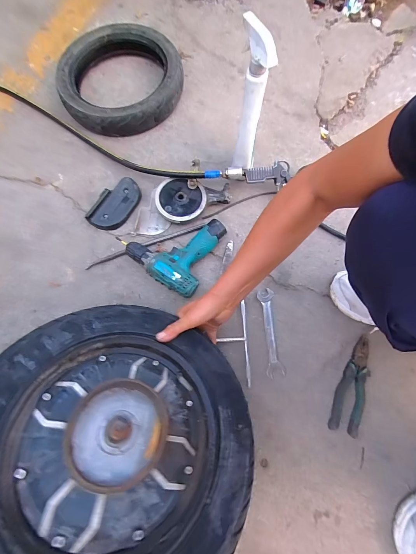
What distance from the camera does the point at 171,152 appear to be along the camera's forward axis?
2.233 ft

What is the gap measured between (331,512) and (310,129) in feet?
2.88

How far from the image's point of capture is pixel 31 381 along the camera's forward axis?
33.9 centimetres

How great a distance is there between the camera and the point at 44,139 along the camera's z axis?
700mm

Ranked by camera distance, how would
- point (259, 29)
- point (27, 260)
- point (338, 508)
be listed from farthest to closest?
point (27, 260) > point (338, 508) > point (259, 29)

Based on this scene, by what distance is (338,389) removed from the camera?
518mm

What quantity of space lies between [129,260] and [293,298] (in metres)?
0.40

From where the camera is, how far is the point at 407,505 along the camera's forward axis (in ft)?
1.49

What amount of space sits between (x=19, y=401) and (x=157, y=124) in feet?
2.21

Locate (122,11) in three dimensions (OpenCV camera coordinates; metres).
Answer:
(-0.270, -0.839, 0.805)

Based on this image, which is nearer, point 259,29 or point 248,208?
point 259,29

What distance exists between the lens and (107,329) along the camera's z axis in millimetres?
405

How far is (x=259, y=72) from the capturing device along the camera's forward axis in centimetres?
43.1

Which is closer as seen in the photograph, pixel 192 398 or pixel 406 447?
pixel 192 398

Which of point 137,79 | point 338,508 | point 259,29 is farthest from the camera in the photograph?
point 137,79

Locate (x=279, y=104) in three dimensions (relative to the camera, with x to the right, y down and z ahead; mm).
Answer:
(203, -491, 723)

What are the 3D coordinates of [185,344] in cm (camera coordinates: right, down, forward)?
(-3.8, 11.4, 42.7)

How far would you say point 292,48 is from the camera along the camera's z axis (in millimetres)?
801

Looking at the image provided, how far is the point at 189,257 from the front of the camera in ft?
1.86

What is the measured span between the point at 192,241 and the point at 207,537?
478 mm

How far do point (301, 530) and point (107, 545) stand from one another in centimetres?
37.1

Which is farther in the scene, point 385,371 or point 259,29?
point 385,371

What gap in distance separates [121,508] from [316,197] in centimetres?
44.6
